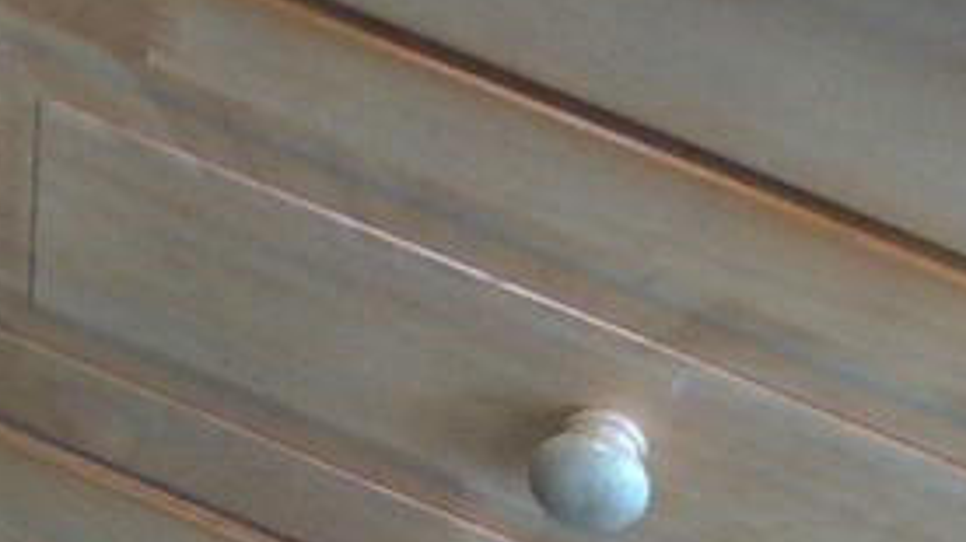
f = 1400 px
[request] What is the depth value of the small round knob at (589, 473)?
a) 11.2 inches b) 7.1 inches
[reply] a)
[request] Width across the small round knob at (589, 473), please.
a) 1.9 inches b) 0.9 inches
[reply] b)
